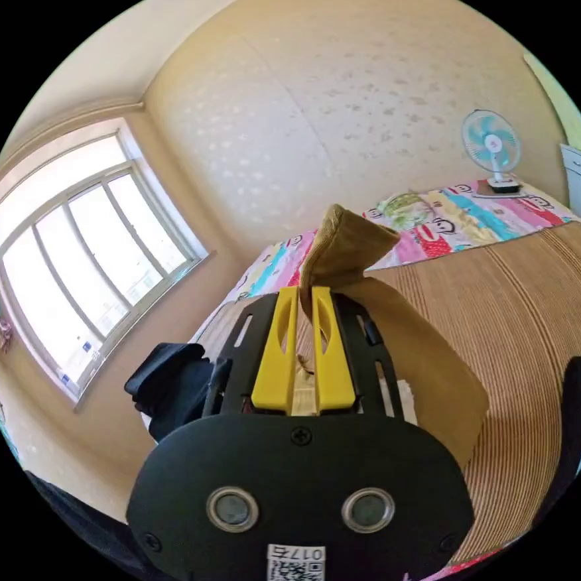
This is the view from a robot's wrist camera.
camera to point (x=212, y=254) distance pls
(in feet) Answer in a sentence.
=> Point (x=212, y=254) sits 6.1 ft from the camera.
camera to point (x=306, y=155) distance pls
(in feet) Answer in a sentence.
=> Point (x=306, y=155) sits 4.0 ft from the camera.
camera to point (x=247, y=271) distance pls
(in feet) Answer in a sentence.
=> Point (x=247, y=271) sits 5.3 ft from the camera.
camera to point (x=311, y=170) distance pls
(in feet) Answer in a sentence.
=> Point (x=311, y=170) sits 4.2 ft from the camera.
